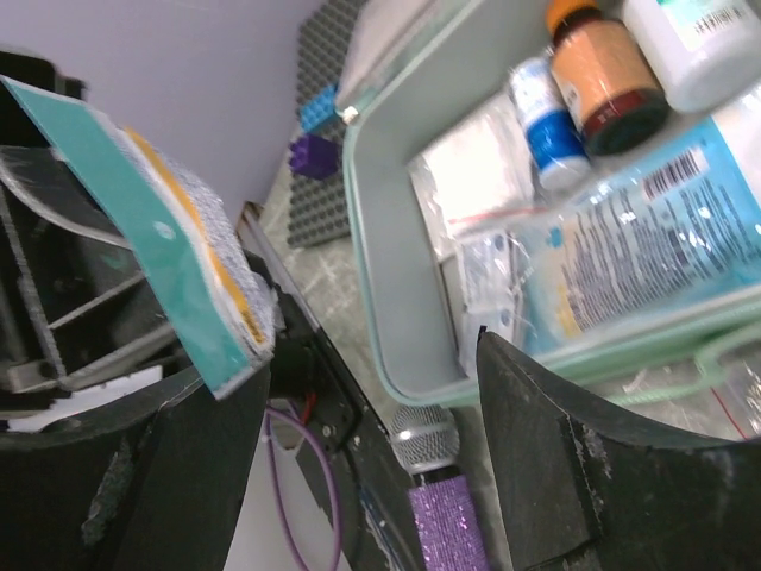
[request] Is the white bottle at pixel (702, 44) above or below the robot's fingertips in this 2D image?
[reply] above
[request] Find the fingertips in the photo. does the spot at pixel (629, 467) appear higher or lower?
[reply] lower
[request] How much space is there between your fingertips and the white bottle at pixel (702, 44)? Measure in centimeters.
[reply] 20.1 cm
